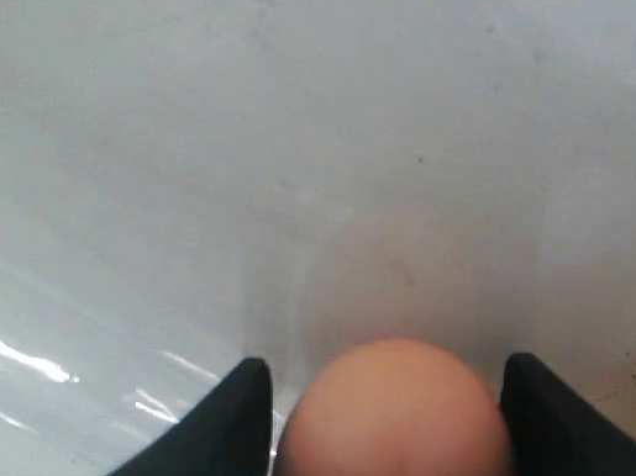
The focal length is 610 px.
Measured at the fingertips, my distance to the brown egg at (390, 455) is 3 centimeters.
